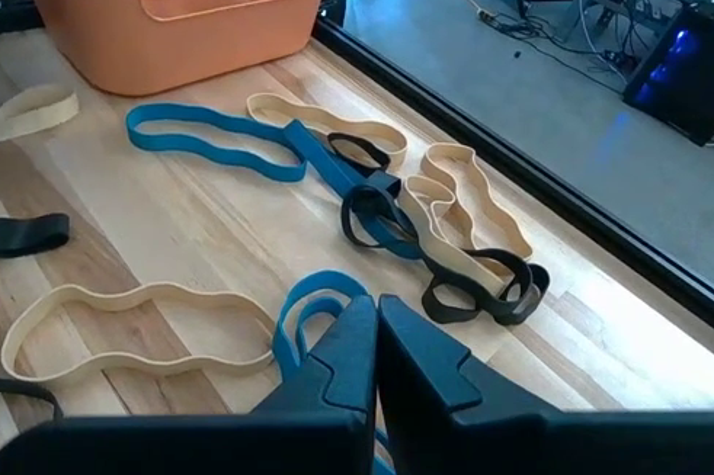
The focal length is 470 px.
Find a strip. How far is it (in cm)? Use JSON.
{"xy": [2, 236], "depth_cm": 28.7}
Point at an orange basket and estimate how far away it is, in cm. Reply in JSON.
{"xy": [154, 31], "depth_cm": 37.6}
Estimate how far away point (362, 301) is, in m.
0.101
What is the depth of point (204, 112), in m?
0.409
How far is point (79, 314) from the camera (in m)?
0.278
